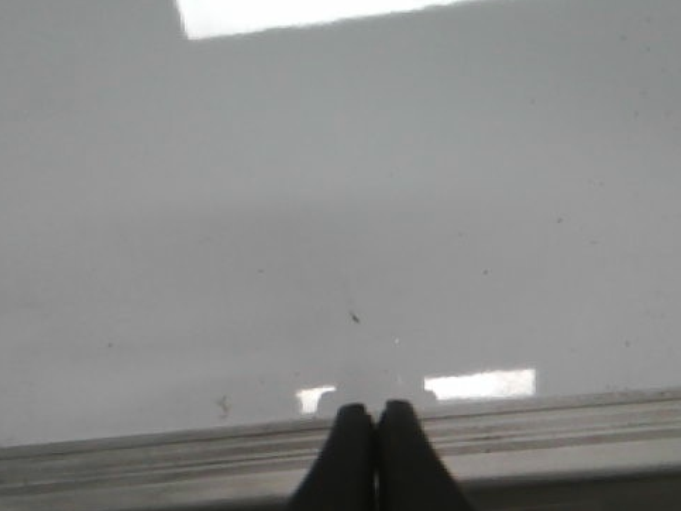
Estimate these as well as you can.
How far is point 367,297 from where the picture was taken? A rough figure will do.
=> roughly 0.18 m
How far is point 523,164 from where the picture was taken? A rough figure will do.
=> roughly 0.18 m
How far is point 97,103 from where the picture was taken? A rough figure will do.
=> roughly 0.19 m
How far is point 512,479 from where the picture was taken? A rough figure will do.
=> roughly 0.17 m
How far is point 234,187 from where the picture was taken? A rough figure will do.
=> roughly 0.19 m
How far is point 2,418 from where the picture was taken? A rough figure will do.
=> roughly 0.18 m
